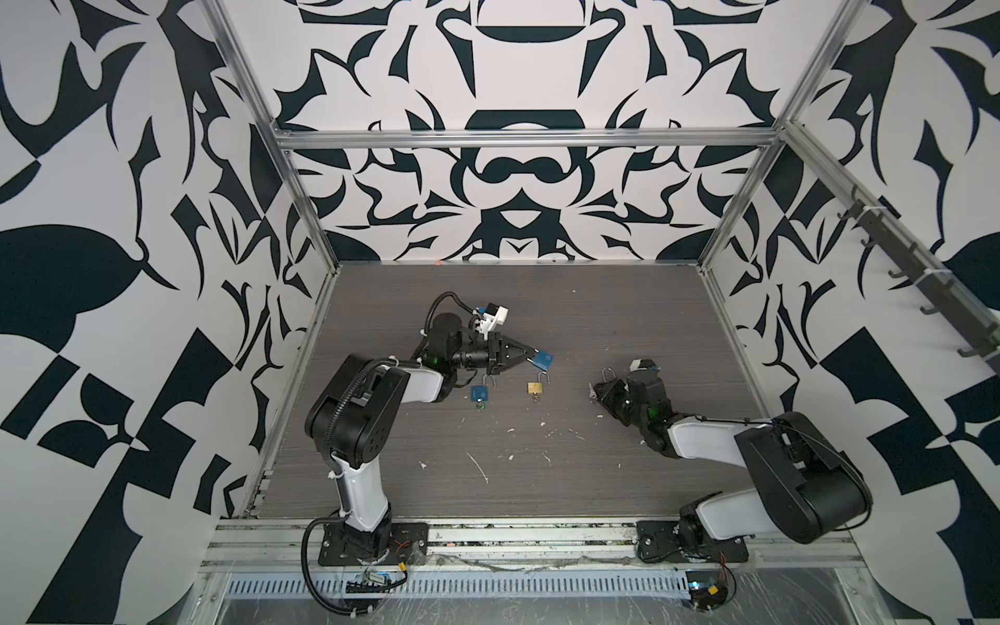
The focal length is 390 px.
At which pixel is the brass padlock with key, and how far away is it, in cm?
(535, 390), 96.5 cm
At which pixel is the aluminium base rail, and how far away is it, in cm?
(450, 544), 76.6 cm
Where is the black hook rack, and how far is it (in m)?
(985, 335), 0.512 m
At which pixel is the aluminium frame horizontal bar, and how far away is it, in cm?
(754, 137), 96.5 cm
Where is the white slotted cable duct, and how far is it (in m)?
(463, 584), 0.716 m
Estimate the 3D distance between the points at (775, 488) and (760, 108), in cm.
86.3
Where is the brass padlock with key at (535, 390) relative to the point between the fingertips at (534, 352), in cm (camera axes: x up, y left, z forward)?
-10.8, -1.3, 12.3
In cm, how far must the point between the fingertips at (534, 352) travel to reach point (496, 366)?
8.8
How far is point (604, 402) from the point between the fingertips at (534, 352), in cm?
18.5
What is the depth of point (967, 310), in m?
0.552
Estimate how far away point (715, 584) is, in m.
0.721
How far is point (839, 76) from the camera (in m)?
0.802
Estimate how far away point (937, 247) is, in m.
0.617
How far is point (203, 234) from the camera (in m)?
0.729
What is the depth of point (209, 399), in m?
0.759
